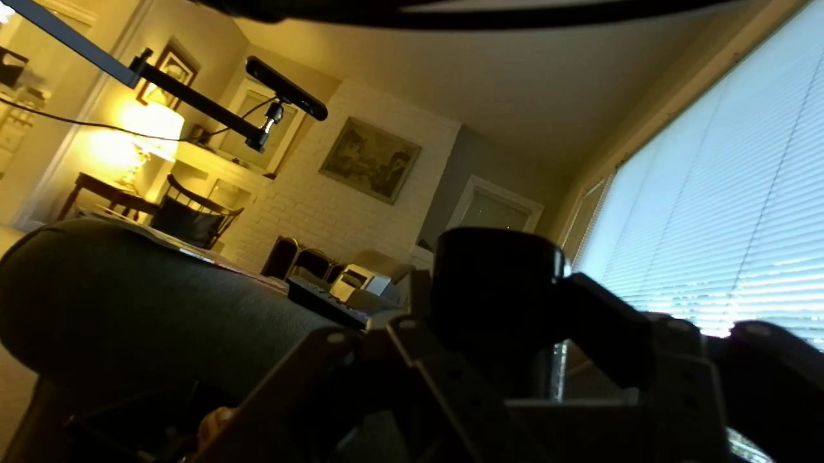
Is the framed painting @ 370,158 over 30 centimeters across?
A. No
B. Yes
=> B
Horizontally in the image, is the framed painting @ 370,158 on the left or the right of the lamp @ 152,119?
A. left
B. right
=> B
